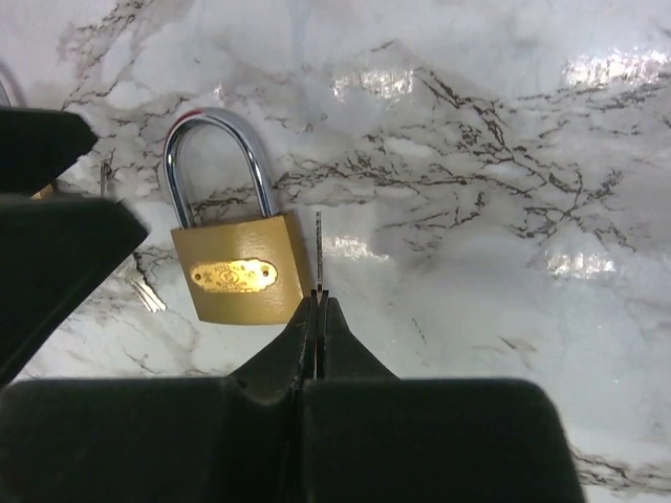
nearest to cam (the spot at pixel (579,416)|the spot at pixel (207,291)): spot at pixel (579,416)
est. distance the spot at pixel (583,434) to the spot at pixel (579,416) (m): 0.009
closer one (the spot at pixel (72,169), the spot at pixel (583,434)): spot at pixel (583,434)
the spot at pixel (612,95) depth value (m): 0.130
sensor-to-spot at pixel (253,150) distance (m): 0.183
lens-to-spot at pixel (606,306) distance (m): 0.152
